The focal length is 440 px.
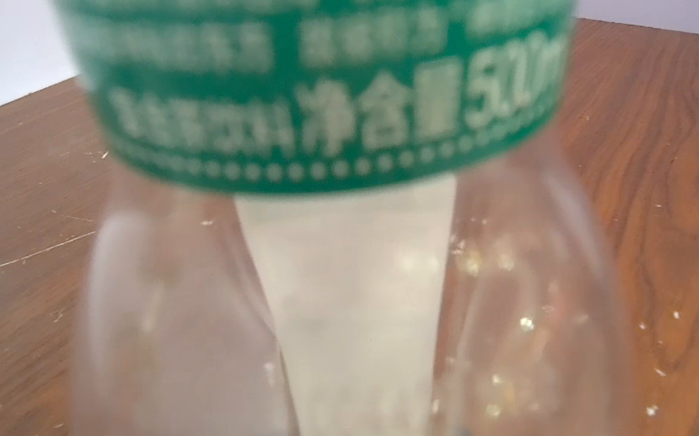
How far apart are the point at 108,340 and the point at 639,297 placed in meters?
0.24

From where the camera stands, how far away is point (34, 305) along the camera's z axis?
0.23 m

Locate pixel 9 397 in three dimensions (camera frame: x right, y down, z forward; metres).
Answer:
(-0.145, 0.071, 0.193)

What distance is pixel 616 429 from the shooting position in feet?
0.54

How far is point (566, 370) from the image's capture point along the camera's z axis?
17.9 centimetres

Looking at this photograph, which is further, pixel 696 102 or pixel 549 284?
pixel 696 102

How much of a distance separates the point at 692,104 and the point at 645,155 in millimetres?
89

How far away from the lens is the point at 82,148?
0.35m

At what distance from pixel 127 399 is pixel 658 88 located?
1.345 feet

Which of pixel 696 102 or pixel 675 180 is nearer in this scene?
pixel 675 180

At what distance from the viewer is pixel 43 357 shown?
0.21 metres

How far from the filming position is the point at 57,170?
325mm

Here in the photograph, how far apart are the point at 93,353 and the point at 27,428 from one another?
3.3 cm

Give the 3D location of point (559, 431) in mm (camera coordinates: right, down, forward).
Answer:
(76, 72, 165)

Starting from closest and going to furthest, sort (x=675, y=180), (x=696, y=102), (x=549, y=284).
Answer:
(x=549, y=284) < (x=675, y=180) < (x=696, y=102)

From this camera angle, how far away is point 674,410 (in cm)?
17.0

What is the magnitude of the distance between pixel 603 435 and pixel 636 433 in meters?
0.01

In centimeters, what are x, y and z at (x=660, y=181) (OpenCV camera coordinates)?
(18.7, -2.1, 26.3)

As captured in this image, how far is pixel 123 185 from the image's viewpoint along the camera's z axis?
0.28 meters

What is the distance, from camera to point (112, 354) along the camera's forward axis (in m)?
0.20

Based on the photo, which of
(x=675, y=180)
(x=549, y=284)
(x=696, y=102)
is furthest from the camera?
(x=696, y=102)

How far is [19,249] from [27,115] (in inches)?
7.58
